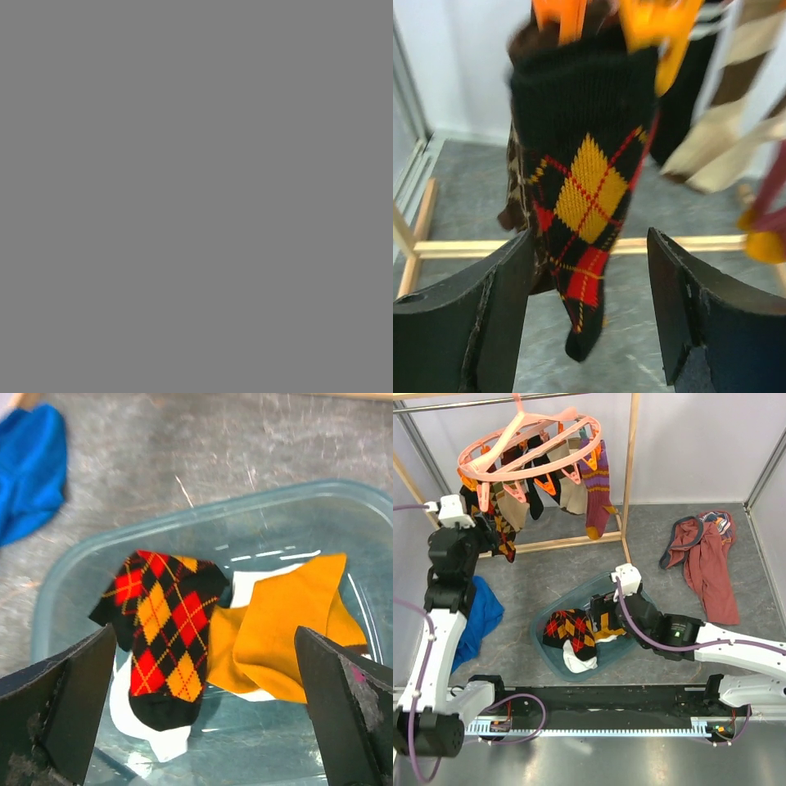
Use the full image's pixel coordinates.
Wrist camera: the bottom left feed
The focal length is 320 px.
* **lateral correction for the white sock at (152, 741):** left
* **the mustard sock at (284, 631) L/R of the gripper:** right
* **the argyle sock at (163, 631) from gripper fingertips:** 7 in
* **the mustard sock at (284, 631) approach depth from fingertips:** 3 in
